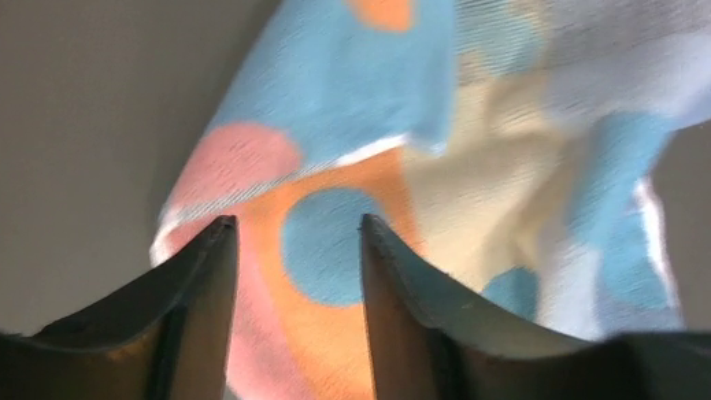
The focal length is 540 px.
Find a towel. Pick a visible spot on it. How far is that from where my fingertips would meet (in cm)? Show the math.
Where the fingertips would meet: at (296, 228), depth: about 14.9 cm
Towel: at (482, 62), depth: about 19.1 cm
Ahead = object depth - fingertip depth = 19.1 - 14.9 = 4.2 cm
Right of the fingertips: about 6.7 cm
Down from the fingertips: about -5.4 cm
Distance = sqrt(ahead^2 + right^2 + down^2) = sqrt(4.2^2 + 6.7^2 + (-5.4)^2) = 9.6 cm
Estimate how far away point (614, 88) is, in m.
0.192
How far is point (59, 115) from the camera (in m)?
0.188
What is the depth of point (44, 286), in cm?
20.2
